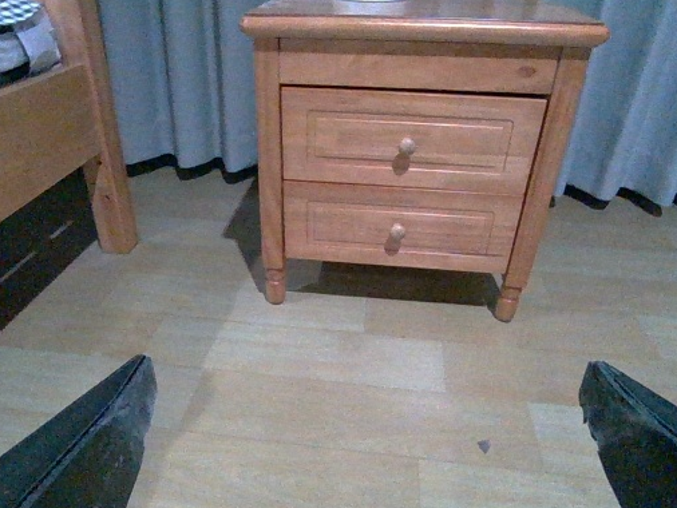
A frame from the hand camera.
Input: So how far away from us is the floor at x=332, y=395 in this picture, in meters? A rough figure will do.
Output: 0.79 meters.
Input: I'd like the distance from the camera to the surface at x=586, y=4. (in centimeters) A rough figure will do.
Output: 103 centimeters.
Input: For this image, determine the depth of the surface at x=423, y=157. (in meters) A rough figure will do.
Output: 0.79 meters.
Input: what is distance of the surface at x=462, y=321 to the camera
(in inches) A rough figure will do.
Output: 38 inches.
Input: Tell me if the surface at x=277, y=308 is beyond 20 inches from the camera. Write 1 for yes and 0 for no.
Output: 1
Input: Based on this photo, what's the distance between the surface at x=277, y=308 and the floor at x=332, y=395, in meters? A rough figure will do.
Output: 0.24 meters.
